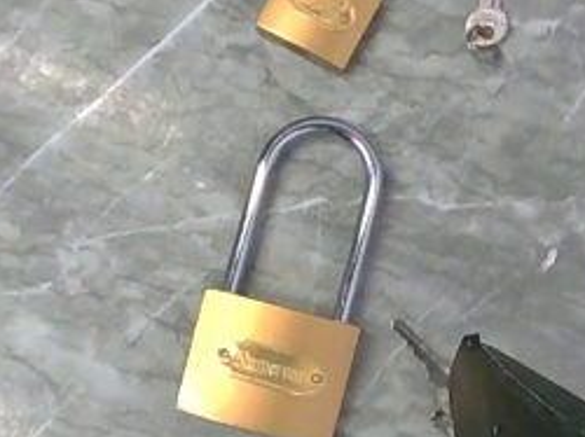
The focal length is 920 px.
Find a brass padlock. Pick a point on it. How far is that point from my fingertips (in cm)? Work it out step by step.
Where the fingertips would meet: pixel (185, 364), depth: about 14.9 cm
Brass padlock: pixel (265, 365), depth: about 32.0 cm
Ahead = object depth - fingertip depth = 32.0 - 14.9 = 17.1 cm
Right of the fingertips: about 2.2 cm
Down from the fingertips: about 2.2 cm
Straight-line distance = sqrt(ahead^2 + right^2 + down^2) = sqrt(17.1^2 + 2.2^2 + 2.2^2) = 17.4 cm
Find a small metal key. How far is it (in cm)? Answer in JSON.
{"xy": [490, 26], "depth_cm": 33.1}
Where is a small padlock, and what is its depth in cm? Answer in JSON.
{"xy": [319, 10], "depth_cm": 32.7}
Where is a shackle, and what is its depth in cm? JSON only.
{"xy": [319, 125], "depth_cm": 32.8}
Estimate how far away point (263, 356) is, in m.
0.32
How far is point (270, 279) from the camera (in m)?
0.34
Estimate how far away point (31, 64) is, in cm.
34.8
